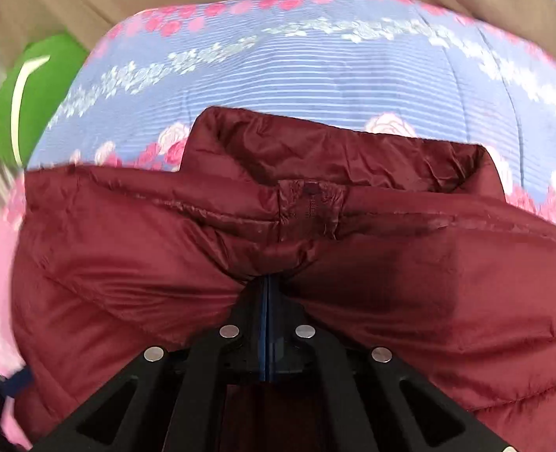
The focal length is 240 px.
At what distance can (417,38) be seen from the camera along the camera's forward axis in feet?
0.492

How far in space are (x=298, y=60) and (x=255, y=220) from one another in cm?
15.0

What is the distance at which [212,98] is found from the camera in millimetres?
187

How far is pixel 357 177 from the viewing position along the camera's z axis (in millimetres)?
131

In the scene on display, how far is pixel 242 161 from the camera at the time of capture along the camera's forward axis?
0.472 feet

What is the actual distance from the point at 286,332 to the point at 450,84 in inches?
8.33

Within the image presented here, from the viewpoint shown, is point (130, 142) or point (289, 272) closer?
point (289, 272)

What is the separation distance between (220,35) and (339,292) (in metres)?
0.304

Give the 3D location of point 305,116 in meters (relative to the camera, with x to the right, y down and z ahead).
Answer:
(0.020, -0.077, 0.158)

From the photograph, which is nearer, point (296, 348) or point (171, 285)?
point (296, 348)

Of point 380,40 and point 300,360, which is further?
point 380,40

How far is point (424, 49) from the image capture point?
0.145 metres

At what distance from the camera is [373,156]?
0.135m

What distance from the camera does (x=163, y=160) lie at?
0.182m

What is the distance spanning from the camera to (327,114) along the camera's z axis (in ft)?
0.505

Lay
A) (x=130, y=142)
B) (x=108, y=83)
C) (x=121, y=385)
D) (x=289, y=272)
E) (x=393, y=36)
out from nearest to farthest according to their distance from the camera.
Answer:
(x=121, y=385) < (x=289, y=272) < (x=393, y=36) < (x=130, y=142) < (x=108, y=83)

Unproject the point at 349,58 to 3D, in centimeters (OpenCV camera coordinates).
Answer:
(6.1, -13.9, 16.0)

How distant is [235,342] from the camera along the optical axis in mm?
75

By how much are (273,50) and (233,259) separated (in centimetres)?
19.3

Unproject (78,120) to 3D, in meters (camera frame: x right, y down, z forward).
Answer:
(-0.314, -0.167, 0.257)

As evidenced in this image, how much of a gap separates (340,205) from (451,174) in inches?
3.18

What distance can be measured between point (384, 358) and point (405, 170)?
0.109 meters

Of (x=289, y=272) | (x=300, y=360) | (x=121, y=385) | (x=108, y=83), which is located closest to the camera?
(x=121, y=385)
